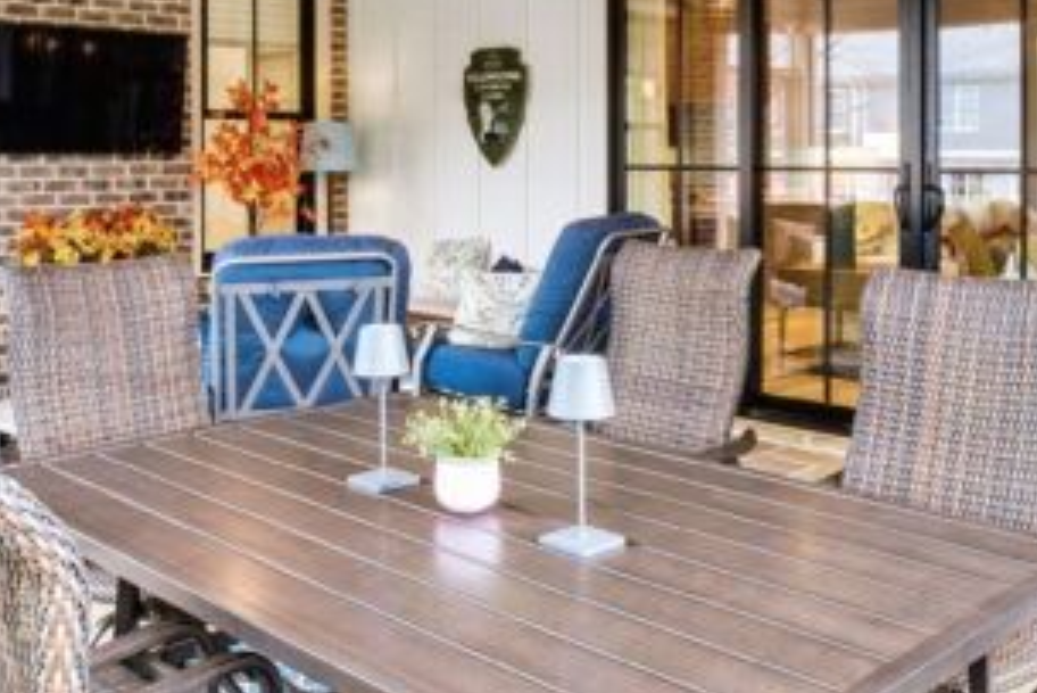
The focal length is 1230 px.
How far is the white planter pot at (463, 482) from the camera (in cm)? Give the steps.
Edge pixels: (431, 483), (502, 483)
Physical span ≈ 11.8 cm
Span in pixels = 502 − 431 = 71 px
Distance from the camera = focal length × physical span / span in pixels = 1230 × 11.8 / 71 = 204.4 cm
